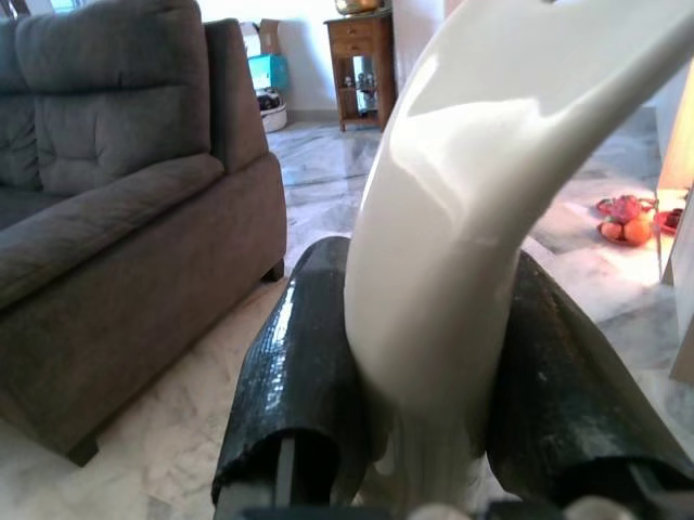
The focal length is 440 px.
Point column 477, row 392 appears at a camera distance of 7.1 cm.
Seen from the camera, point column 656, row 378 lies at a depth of 102.5 cm.
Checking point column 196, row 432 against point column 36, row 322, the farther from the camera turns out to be point column 196, row 432.
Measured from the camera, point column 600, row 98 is 6.9 cm away.
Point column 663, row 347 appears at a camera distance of 110.3 cm.
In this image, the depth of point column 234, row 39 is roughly 118.0 cm.
